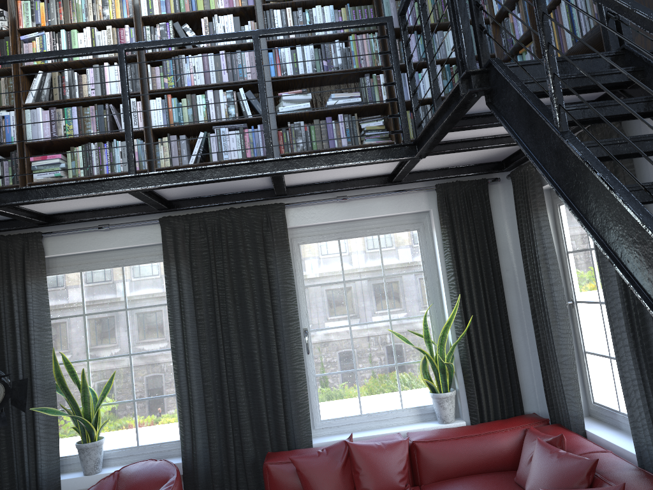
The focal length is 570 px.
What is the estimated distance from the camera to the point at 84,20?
420 cm

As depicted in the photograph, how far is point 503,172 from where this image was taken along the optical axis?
445cm

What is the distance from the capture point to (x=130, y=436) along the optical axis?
424cm

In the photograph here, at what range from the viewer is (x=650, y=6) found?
2.49 metres

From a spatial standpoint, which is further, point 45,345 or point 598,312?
point 45,345

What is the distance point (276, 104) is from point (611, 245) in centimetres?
323

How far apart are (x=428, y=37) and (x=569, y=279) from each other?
2.02m

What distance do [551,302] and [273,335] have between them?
6.33ft

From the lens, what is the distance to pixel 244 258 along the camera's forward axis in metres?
4.17

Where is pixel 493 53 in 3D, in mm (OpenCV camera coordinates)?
(1255, -1267, 4254)

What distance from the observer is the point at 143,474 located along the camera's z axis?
3.68 meters

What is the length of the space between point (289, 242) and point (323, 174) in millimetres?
606

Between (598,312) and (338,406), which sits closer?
(598,312)

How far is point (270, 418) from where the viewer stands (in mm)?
4062

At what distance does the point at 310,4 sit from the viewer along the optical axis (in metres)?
4.31

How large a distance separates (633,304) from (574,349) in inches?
51.4

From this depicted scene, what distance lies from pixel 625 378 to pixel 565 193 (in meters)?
1.64

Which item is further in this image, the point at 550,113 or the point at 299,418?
the point at 299,418

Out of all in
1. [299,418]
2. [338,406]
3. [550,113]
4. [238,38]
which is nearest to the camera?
[550,113]

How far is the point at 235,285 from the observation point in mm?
4179

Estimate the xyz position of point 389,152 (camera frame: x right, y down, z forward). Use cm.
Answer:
(39, -43, 348)

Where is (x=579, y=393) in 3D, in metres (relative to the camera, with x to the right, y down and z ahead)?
(1.63, 1.10, 3.64)

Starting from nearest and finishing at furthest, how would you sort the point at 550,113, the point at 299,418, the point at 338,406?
the point at 550,113 < the point at 299,418 < the point at 338,406
